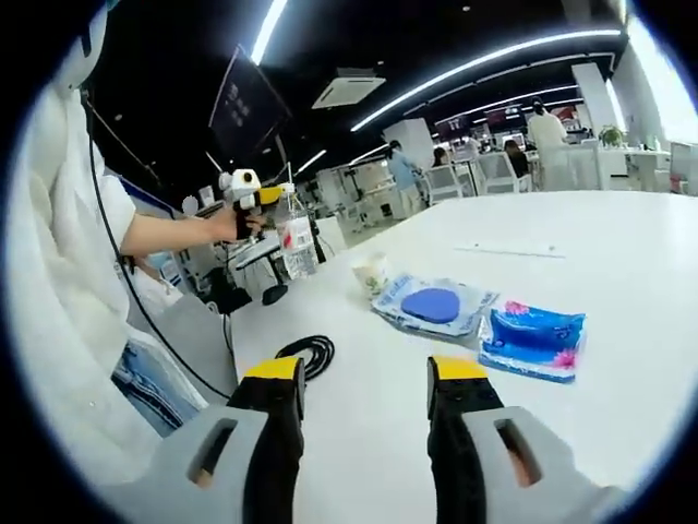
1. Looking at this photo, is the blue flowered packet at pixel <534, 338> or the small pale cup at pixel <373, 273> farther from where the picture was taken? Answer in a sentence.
Measured from the camera, the farther of the blue flowered packet at pixel <534, 338> and the small pale cup at pixel <373, 273> is the small pale cup.
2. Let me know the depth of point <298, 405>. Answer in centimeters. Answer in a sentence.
The distance between the lens and point <298, 405> is 7.5 cm.
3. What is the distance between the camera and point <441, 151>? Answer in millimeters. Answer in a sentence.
The estimated depth of point <441, 151> from the camera is 2952 mm.
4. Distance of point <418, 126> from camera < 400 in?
yes
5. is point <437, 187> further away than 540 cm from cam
no
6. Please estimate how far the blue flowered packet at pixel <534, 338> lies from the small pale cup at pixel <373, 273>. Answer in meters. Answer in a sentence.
The distance of the blue flowered packet at pixel <534, 338> from the small pale cup at pixel <373, 273> is about 0.302 m.
